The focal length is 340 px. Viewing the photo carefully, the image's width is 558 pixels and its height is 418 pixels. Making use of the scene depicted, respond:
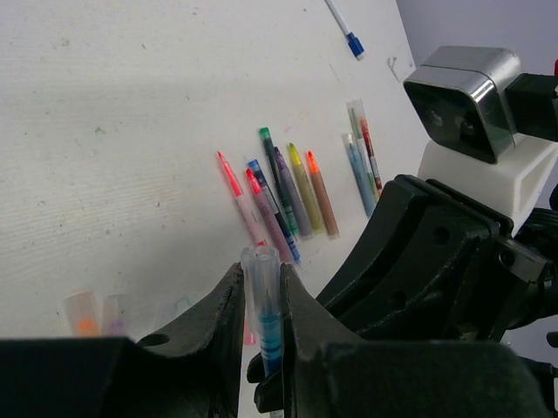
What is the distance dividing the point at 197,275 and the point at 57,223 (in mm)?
108

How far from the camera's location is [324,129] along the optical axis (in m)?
0.426

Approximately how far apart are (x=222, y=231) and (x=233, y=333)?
0.222 metres

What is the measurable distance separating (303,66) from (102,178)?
280mm

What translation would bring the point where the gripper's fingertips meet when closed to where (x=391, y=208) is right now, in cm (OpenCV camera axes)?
(5.9, -2.6, 1.2)

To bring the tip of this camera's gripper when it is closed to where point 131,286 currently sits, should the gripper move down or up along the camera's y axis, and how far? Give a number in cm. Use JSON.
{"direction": "down", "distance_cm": 3.1}

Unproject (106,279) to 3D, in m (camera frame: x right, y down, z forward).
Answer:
(-0.126, 0.048, 0.239)

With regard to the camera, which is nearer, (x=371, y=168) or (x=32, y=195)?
(x=32, y=195)

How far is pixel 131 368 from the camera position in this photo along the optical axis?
3.6 centimetres

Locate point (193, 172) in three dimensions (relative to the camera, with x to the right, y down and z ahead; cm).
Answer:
(-8.0, -3.4, 29.7)

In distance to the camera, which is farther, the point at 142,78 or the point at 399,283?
the point at 142,78

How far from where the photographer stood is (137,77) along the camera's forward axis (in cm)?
27.8

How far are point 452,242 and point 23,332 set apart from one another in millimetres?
244

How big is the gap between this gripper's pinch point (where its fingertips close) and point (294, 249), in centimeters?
20.0

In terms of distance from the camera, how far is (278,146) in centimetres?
36.9

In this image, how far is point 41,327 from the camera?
0.689ft

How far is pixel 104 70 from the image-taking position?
0.858ft

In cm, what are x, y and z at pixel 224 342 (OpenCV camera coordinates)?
(-1.3, 2.9, 7.5)

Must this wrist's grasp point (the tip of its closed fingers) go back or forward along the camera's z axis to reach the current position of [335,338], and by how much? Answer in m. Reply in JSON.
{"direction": "back", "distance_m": 0.075}

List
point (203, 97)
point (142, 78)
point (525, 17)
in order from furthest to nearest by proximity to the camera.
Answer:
point (525, 17) → point (203, 97) → point (142, 78)

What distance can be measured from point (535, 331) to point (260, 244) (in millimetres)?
640

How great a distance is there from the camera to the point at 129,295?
0.247m

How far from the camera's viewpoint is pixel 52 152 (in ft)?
0.755

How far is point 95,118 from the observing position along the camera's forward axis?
0.826ft

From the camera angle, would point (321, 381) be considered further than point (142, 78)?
No

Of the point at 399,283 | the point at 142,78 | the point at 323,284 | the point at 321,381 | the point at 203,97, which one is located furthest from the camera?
the point at 323,284

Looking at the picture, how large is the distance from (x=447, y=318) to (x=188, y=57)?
300mm
